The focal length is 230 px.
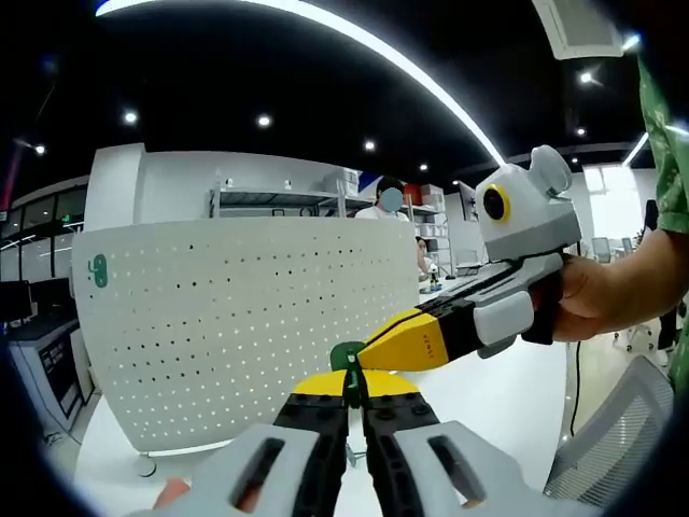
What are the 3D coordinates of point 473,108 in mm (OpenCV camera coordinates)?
(1814, -2296, 2417)

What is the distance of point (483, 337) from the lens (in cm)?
9.3

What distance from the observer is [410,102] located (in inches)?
97.30

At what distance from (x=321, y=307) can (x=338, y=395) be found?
1.046 ft

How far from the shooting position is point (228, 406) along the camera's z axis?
0.272m

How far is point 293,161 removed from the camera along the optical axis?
3.062 metres

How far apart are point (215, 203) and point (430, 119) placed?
3.174 meters

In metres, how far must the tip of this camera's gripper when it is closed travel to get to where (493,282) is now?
0.109

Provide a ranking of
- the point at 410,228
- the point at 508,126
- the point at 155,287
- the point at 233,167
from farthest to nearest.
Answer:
the point at 508,126 > the point at 233,167 > the point at 410,228 > the point at 155,287

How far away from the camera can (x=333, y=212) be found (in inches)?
133.54

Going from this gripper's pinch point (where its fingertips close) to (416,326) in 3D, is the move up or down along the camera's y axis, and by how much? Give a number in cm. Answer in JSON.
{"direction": "up", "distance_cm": 2.0}

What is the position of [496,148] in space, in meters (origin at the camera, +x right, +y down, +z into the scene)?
(2.427, -1.915, 2.842)

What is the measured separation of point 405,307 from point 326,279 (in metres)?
0.237

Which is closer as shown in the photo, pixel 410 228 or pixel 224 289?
pixel 224 289

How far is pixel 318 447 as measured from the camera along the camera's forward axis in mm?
47

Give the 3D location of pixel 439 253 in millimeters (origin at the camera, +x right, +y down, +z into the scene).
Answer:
(1943, -219, 4691)

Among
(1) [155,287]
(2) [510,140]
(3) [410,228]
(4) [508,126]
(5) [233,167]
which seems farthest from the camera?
(2) [510,140]

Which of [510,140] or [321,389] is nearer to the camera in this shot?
[321,389]

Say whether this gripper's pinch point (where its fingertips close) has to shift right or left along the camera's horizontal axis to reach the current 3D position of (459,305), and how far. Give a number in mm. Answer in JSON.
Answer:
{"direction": "right", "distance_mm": 59}

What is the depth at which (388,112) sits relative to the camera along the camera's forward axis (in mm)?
2712

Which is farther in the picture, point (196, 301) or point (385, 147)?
point (385, 147)

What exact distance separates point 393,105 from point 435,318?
3327 millimetres

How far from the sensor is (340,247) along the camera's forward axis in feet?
1.381

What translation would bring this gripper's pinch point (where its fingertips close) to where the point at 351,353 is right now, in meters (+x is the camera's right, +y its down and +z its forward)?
(0.003, 0.002, 0.001)

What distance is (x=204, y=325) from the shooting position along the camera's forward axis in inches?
10.46

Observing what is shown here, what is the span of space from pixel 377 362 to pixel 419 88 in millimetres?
3174

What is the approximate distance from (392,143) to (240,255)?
13.187ft
